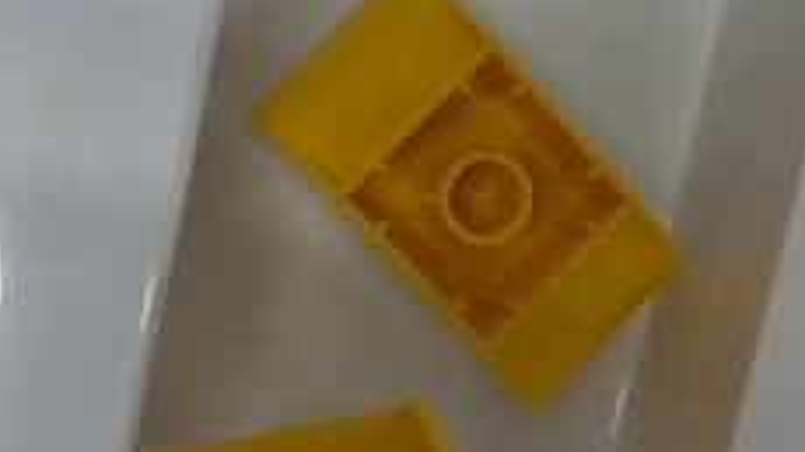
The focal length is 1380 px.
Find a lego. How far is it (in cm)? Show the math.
Location: (414, 117)
Endpoints: (332, 35), (617, 325)
Size in pixels = √((617 − 332)² + (325 − 35)²) = 407 px
Real size ≈ 5.9 cm
Depth = focal length × real size / size in pixels = 1380 × 5.9 / 407 = 20.0 cm
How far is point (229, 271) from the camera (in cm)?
21.4
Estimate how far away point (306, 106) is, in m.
0.194
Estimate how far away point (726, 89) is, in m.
0.219
